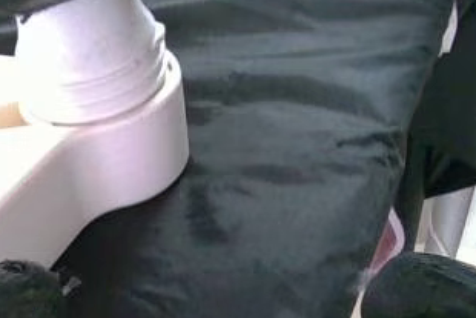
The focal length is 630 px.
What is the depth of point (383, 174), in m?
0.215
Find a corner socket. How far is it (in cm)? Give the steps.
Pixel: (119, 111)
Opposite edges: (18, 81), (164, 38)
Span in pixels = sqrt((164 - 18)^2 + (81 - 38)^2) = 152 px
True span ≈ 4.8 cm
Depth = focal length * true span / span in pixels = 630 * 4.8 / 152 = 19.9 cm
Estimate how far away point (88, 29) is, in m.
0.174
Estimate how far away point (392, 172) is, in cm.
21.7
